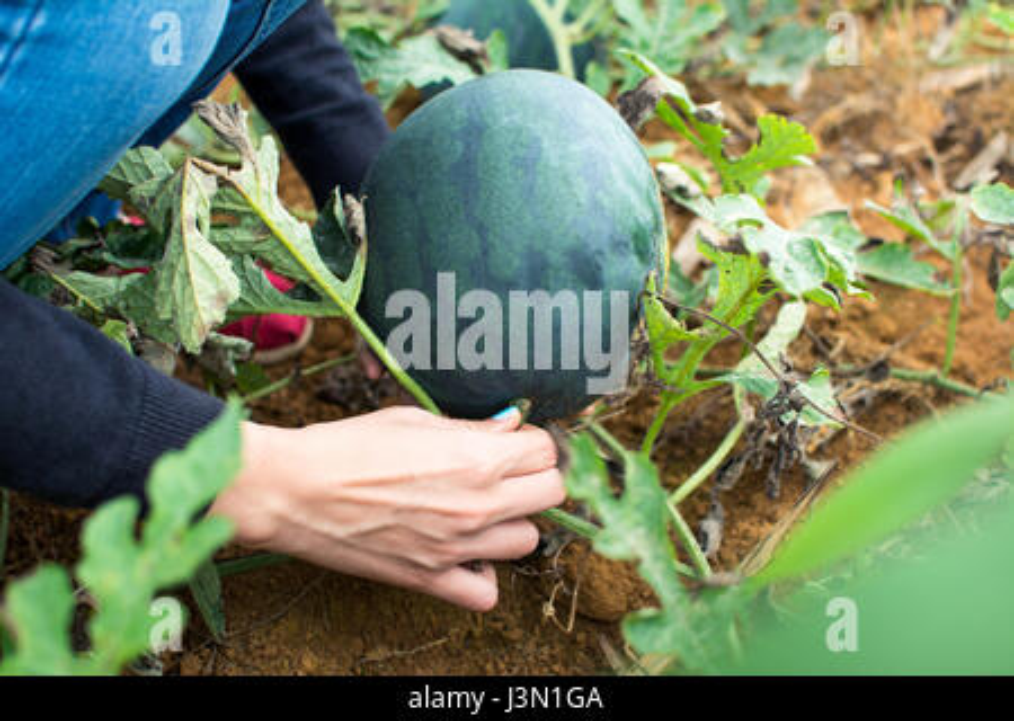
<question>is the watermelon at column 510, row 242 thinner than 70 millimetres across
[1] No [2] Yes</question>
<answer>[1]</answer>
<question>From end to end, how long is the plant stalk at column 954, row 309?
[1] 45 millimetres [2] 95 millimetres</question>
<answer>[2]</answer>
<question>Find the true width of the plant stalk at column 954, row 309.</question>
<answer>6 millimetres</answer>
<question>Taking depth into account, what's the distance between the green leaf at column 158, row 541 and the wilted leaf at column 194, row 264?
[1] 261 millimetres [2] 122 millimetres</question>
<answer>[1]</answer>
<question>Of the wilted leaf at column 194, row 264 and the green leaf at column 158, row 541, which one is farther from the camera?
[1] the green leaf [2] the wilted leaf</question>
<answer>[2]</answer>
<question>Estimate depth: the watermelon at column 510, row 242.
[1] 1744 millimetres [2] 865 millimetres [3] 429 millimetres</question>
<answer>[2]</answer>
